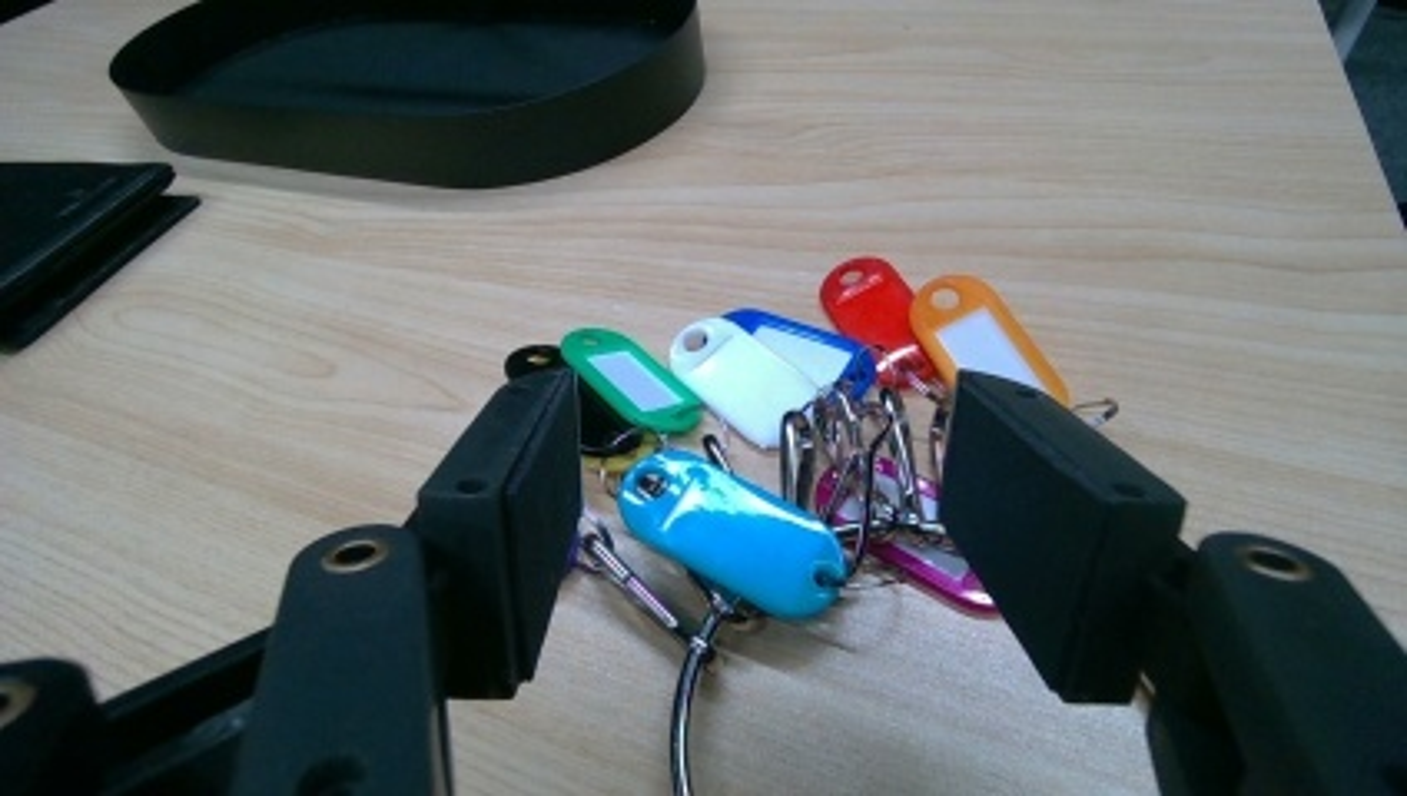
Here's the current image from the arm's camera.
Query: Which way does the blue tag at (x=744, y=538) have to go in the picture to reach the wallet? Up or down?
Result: up
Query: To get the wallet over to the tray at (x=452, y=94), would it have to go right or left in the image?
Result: right
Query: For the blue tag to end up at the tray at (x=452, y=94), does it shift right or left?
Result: left
